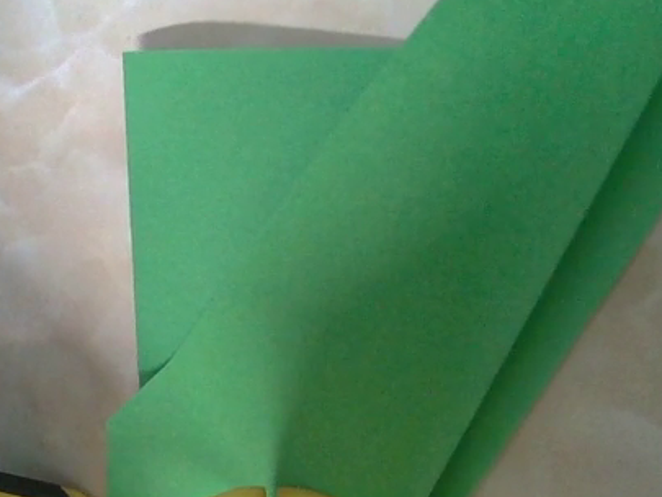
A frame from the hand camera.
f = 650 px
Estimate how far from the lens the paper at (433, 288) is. About 74mm
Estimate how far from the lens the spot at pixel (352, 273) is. About 79mm
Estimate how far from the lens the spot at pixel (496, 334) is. About 73mm
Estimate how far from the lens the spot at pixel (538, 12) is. About 66mm
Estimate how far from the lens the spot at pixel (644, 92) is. About 65mm
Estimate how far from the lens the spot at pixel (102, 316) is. About 116mm
